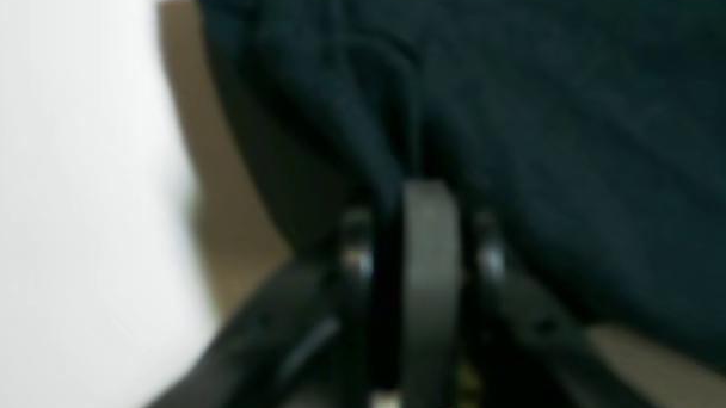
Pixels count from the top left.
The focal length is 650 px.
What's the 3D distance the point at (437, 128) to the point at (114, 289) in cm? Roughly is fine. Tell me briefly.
They're about 8 centimetres apart.
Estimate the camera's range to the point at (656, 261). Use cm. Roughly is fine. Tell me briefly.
About 15 centimetres from the camera.
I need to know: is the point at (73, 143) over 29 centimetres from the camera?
no
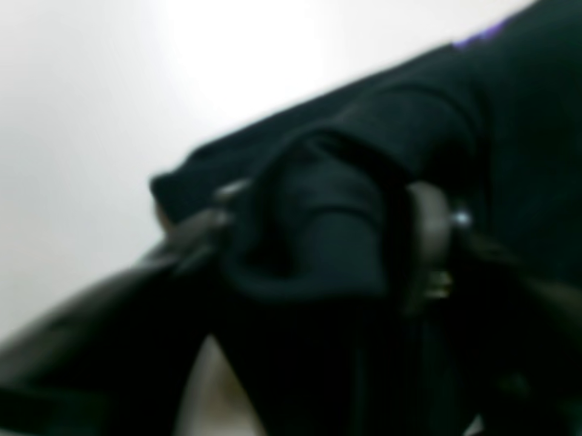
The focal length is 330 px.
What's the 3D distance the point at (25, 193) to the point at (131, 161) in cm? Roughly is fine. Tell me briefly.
They're about 4 centimetres apart.
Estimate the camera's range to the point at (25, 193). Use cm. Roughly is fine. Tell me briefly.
About 15 centimetres from the camera.
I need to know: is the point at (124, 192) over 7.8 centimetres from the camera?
yes
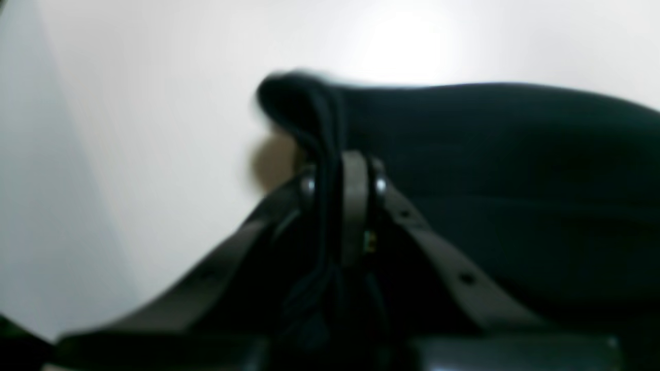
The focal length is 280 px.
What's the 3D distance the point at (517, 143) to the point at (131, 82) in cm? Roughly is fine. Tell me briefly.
They're about 21 centimetres apart.
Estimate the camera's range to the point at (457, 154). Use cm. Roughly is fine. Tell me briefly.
About 14 centimetres from the camera.
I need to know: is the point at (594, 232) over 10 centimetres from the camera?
yes
